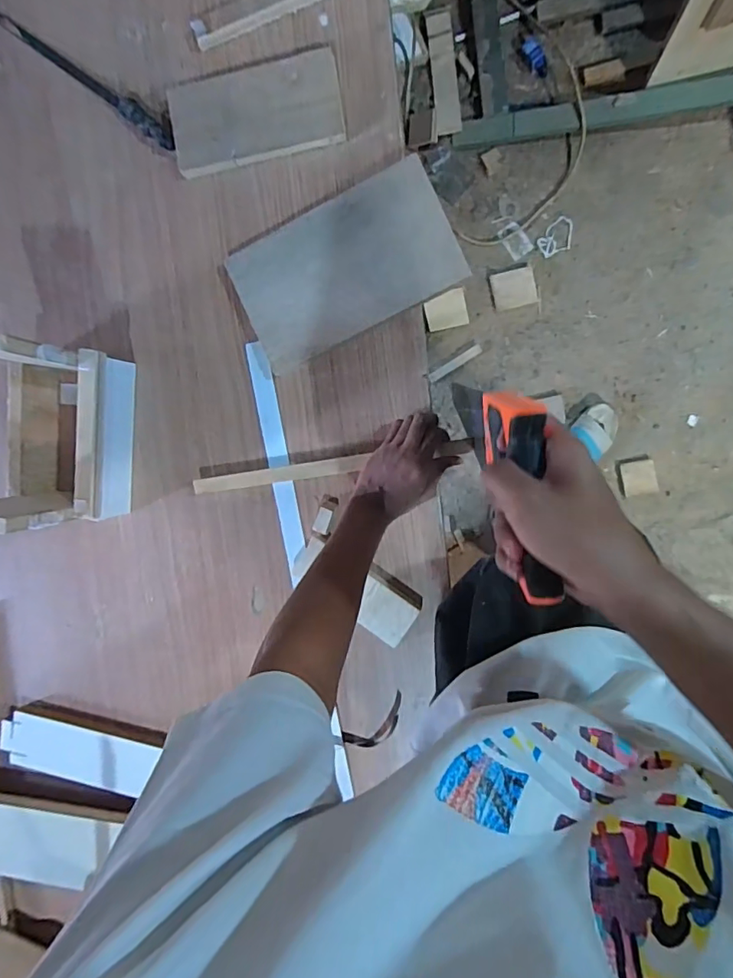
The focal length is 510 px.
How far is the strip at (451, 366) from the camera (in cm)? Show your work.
Edge pixels: (429, 380), (481, 345)
Real size ≈ 16.7 cm
Size in the image = √((481 − 429)² + (380 − 345)²) = 63 px
Depth = focal length × real size / size in the image = 510 × 16.7 / 63 = 135.2 cm
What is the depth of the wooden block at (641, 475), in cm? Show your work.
Edge pixels: (634, 459), (641, 496)
Real size ≈ 9.7 cm
Size in the image = √((641 − 634)² + (496 − 459)²) = 38 px
Depth = focal length × real size / size in the image = 510 × 9.7 / 38 = 130.2 cm
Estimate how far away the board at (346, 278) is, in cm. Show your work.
Edge pixels: (246, 316), (444, 213)
Real size ≈ 26.6 cm
Size in the image = √((444 − 246)² + (316 − 213)²) = 223 px
Depth = focal length × real size / size in the image = 510 × 26.6 / 223 = 60.8 cm
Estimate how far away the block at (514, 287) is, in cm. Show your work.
Edge pixels: (490, 294), (536, 283)
Real size ≈ 12.1 cm
Size in the image = √((536 − 490)² + (294 − 283)²) = 47 px
Depth = focal length × real size / size in the image = 510 × 12.1 / 47 = 131.3 cm
